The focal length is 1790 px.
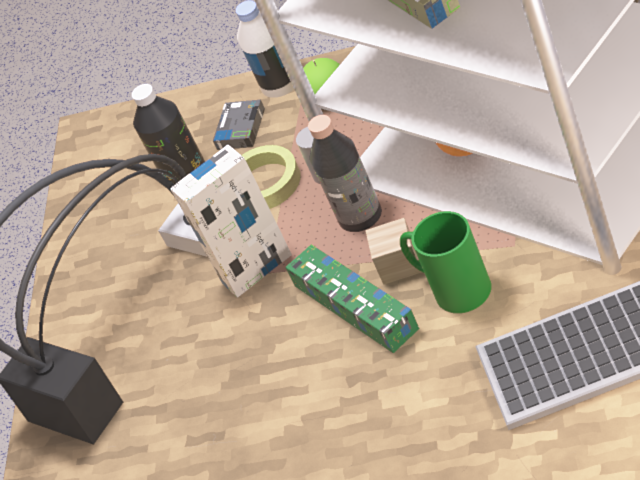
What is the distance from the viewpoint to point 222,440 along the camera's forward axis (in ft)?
7.220

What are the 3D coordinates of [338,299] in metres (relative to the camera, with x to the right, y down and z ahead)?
(0.023, 0.075, 2.240)

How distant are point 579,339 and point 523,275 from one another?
148 mm

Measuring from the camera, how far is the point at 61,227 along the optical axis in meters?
2.561

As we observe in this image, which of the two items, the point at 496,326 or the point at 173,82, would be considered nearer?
the point at 496,326

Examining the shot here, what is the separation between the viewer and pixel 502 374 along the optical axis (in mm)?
2109

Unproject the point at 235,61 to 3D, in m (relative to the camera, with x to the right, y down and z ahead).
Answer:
(-0.175, -0.369, 3.694)

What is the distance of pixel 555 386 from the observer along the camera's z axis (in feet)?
6.802

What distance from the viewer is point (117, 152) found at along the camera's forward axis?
2.633 m

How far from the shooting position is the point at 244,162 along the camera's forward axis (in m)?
2.249

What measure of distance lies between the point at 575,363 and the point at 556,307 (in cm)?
10.8

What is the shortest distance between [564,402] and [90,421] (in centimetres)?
60.1

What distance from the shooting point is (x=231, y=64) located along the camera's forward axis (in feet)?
12.113

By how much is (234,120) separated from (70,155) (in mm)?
272

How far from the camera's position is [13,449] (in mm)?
2301

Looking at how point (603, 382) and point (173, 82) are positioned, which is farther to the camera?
point (173, 82)

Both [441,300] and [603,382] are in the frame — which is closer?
[603,382]
